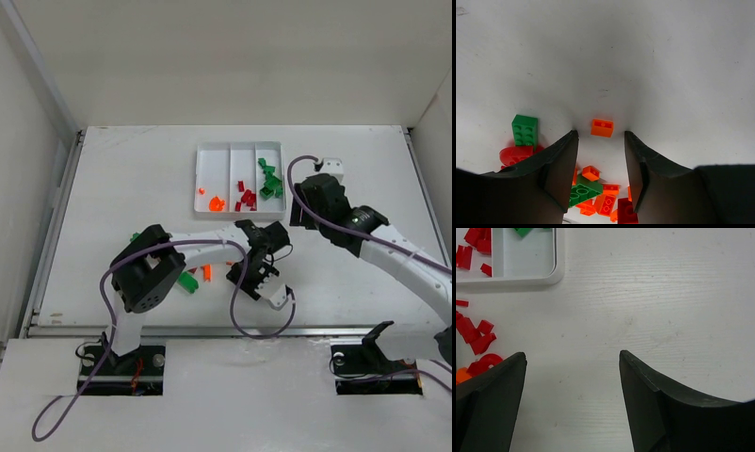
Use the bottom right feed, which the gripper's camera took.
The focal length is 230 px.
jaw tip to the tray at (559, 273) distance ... 16.5 centimetres.
